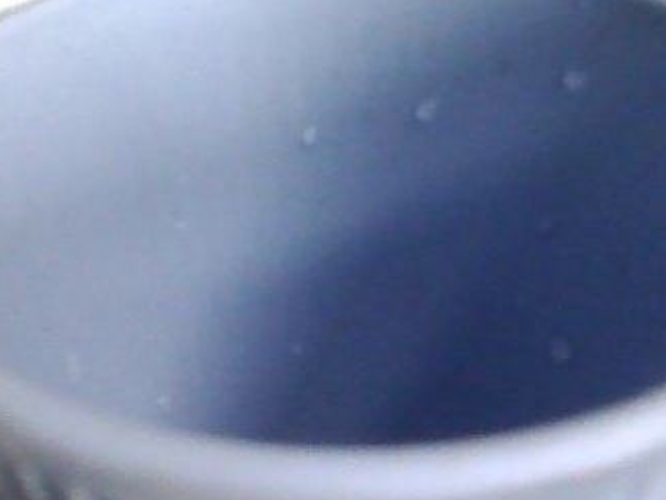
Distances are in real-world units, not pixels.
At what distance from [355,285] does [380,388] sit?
0.016 m

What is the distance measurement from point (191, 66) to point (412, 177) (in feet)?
0.094

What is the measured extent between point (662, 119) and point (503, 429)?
0.149 feet

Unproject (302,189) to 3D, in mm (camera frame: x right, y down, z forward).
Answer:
(-4, -7, 122)

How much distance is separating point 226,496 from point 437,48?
72 millimetres

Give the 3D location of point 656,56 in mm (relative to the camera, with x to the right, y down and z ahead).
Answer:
(33, -19, 102)

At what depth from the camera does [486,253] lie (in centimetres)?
12.2

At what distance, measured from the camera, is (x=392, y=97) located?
0.386ft

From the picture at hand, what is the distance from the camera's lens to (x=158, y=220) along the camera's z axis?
11.5cm

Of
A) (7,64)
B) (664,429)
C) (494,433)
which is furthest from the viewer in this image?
(494,433)

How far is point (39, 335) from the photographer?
0.101m

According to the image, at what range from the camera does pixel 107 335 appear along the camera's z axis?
0.367ft

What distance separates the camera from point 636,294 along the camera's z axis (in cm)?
10.8

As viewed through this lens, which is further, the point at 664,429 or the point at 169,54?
the point at 169,54

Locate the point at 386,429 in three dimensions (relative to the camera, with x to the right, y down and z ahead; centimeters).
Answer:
(0.7, 2.4, 13.4)

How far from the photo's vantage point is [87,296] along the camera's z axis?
10.8 cm

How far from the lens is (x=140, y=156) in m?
0.111

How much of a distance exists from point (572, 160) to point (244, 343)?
47 mm

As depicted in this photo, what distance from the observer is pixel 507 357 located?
12.5 cm

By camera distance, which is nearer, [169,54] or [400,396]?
[169,54]

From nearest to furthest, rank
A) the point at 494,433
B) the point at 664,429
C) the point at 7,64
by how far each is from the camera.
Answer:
the point at 664,429 < the point at 7,64 < the point at 494,433

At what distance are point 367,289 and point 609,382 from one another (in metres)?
0.033

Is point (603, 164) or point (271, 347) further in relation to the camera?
point (271, 347)
